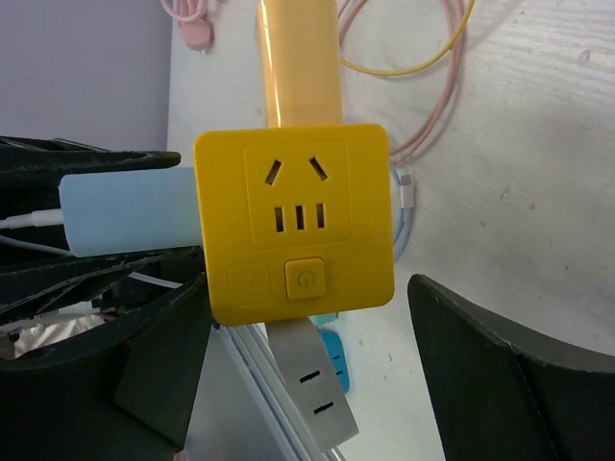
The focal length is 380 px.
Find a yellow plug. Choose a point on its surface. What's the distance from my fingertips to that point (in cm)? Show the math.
Where the fingertips would meet: pixel (311, 282), depth ≈ 14.9 cm
Yellow plug: pixel (295, 199), depth ≈ 11.1 cm
Ahead = object depth - fingertip depth = 11.1 - 14.9 = -3.8 cm
Right of the fingertips ≈ -0.4 cm
Down from the fingertips ≈ -2.9 cm
Distance = √(ahead² + right² + down²) = √((-3.8)² + (-0.4)² + (-2.9)²) = 4.8 cm
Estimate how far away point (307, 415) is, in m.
0.129
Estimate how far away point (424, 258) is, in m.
0.237
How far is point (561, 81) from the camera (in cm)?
16.4
